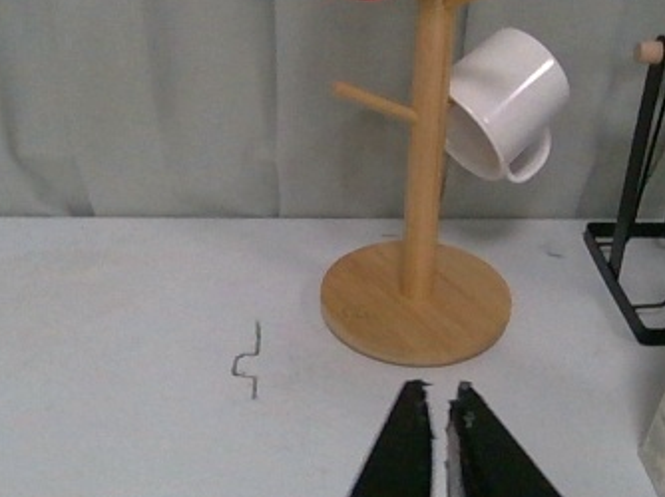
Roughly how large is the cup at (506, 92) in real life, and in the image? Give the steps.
Real size: about 8.9 cm
Opposite edges: (478, 176), (526, 35)
Size in pixels = sqrt((526 - 478)^2 + (176 - 35)^2) = 149 px
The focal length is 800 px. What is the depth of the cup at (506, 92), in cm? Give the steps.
Distance from the camera = focal length * real size / size in pixels = 800 * 8.9 / 149 = 47.8 cm
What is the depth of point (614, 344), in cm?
49.9
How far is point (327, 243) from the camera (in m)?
0.591
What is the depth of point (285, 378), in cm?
46.7
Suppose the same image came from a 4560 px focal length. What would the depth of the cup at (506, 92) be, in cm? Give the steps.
Distance from the camera = focal length * real size / size in pixels = 4560 * 8.9 / 149 = 272.4 cm
